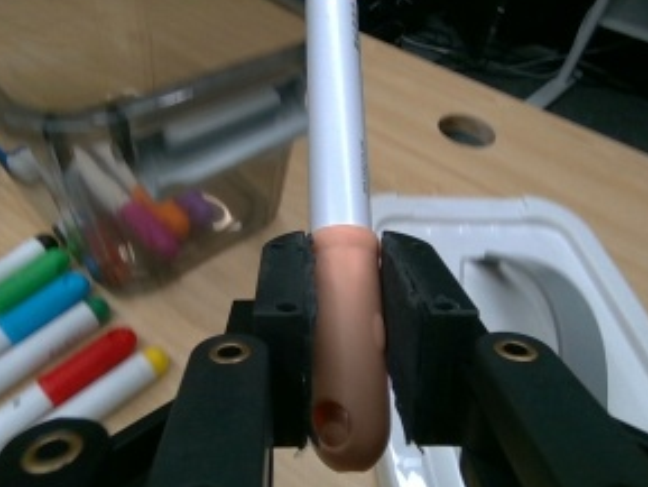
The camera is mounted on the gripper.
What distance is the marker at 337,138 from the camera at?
It's roughly 11.5cm from the lens.

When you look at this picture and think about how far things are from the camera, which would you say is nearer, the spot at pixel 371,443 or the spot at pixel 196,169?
I'd say the spot at pixel 371,443.

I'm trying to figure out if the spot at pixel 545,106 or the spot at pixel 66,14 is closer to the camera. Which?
Should be the spot at pixel 66,14.

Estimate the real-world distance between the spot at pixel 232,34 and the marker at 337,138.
22.5cm or so.

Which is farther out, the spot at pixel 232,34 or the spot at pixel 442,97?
My answer is the spot at pixel 442,97.

